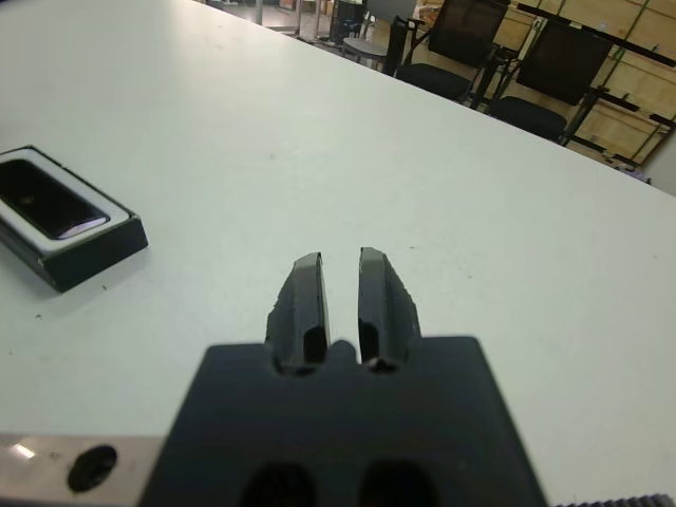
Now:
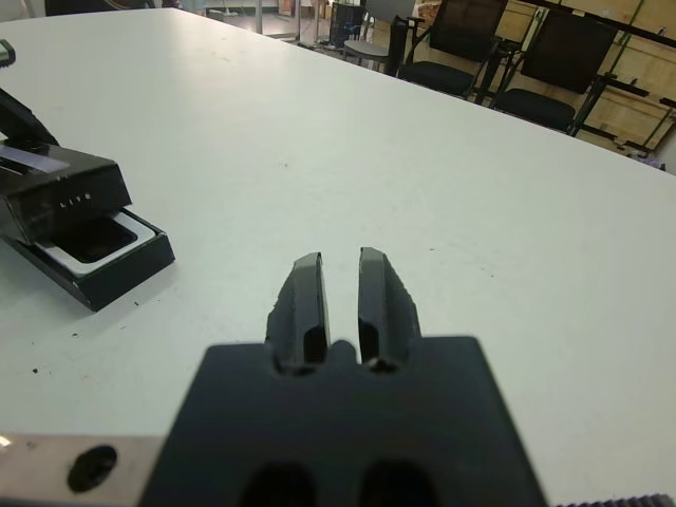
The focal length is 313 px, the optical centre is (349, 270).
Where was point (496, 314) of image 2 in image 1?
[477, 314]
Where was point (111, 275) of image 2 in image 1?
[79, 256]
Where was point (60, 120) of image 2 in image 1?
[42, 97]
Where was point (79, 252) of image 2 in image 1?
[46, 228]
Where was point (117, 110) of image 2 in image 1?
[102, 89]
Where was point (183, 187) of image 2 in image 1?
[164, 171]
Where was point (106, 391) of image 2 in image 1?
[66, 376]
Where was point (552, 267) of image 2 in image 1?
[535, 271]
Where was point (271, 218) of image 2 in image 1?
[255, 207]
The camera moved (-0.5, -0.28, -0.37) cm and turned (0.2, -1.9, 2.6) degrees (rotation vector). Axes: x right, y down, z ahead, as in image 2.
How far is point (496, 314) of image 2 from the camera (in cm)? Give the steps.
Same point in image 1: (477, 314)
Lens distortion: small
Corrected for the turn = (477, 314) rotated by (-0.2, 1.9, -2.6) degrees = (491, 310)
Shift in x = 491 − 496 = -5 px, too small to triangulate
Estimated depth ≈ 19.8 cm
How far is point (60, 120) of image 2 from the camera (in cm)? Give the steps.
Same point in image 1: (42, 97)
Lens distortion: too large to triangulate
Estimated depth ≈ 29.1 cm
